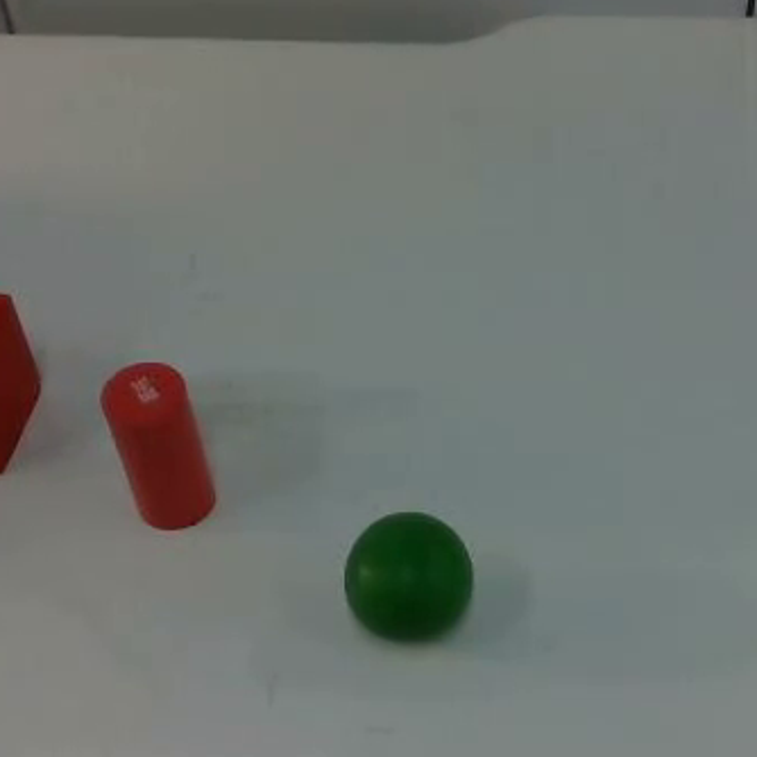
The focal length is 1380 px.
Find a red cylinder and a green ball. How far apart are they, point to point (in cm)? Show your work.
Red cylinder: pixel (143, 400), depth: about 46.7 cm
Green ball: pixel (411, 570), depth: about 44.9 cm
Gap across the image: about 10.7 cm
Depth gap = 46.7 - 44.9 = 1.8 cm
Total distance = sqrt(gap across the image^2 + depth gap^2) = sqrt(10.7^2 + 1.8^2) = 10.9 cm
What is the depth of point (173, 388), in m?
0.471
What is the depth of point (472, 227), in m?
0.621
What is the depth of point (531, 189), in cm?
63.9
